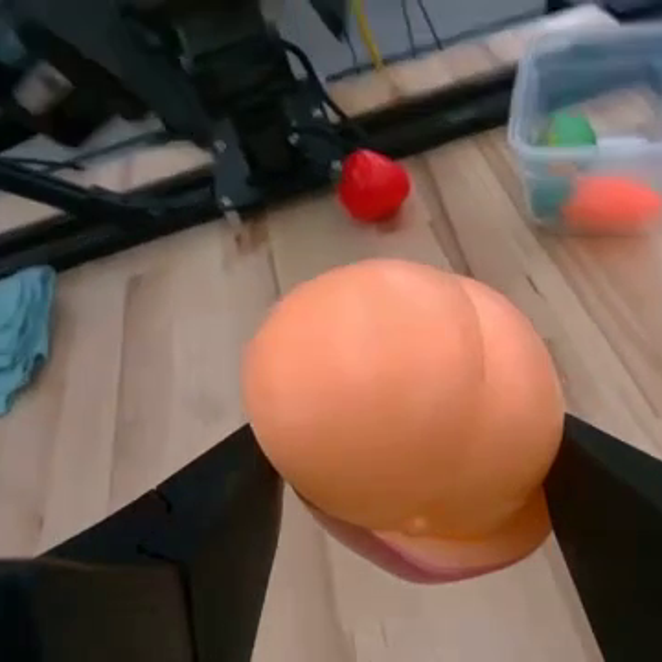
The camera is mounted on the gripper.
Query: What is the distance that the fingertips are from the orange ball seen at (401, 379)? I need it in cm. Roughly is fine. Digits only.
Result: 3
